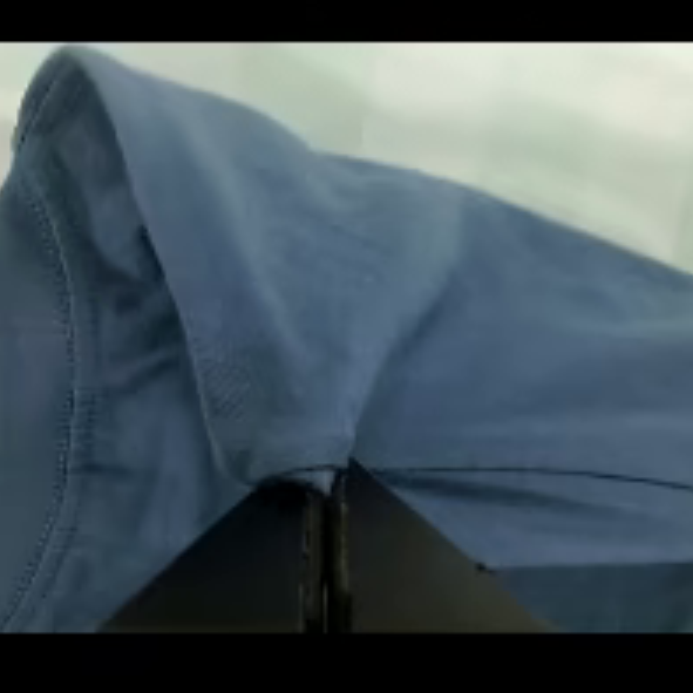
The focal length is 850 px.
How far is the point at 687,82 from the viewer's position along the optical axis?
0.932 feet

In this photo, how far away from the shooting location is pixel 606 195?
281mm

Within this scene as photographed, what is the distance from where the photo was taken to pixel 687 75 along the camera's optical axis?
0.284 metres

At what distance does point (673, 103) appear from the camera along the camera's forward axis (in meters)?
0.284

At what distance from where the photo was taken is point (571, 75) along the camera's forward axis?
0.271 m

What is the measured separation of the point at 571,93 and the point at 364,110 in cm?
7.1

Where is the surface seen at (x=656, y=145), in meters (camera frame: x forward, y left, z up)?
(0.284, -0.103, 0.067)

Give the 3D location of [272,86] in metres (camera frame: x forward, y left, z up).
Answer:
(0.242, 0.021, 0.075)

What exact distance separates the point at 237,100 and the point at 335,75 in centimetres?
3.2

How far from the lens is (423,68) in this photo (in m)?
0.255

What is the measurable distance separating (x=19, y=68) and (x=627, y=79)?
18.7cm

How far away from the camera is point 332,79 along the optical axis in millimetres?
247

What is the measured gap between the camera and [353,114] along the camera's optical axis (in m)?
0.251

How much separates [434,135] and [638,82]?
0.245 feet

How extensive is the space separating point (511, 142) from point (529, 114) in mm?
11

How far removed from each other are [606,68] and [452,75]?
0.179 feet

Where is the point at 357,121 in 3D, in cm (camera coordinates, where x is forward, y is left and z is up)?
(25.1, -0.3, 6.7)

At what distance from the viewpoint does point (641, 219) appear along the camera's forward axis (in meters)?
0.286
